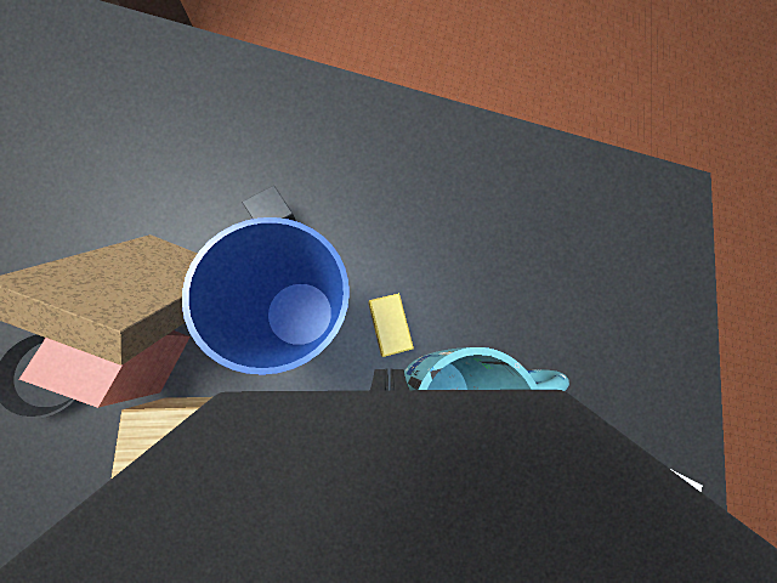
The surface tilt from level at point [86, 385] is 0°.
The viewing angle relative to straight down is 13°.
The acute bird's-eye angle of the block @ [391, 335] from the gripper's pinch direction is 76°.
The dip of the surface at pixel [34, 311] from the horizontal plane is 38°.
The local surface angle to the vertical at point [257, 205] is 90°.
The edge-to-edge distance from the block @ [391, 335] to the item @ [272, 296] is 2.7 centimeters.
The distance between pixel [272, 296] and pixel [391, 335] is 10.2 centimeters.
